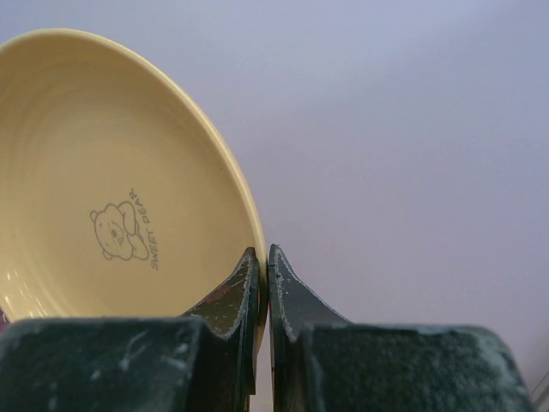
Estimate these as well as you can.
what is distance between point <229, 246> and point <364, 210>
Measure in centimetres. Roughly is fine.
21 centimetres
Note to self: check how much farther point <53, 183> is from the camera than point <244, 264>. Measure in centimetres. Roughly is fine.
8 centimetres
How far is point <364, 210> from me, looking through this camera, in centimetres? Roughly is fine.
34 centimetres
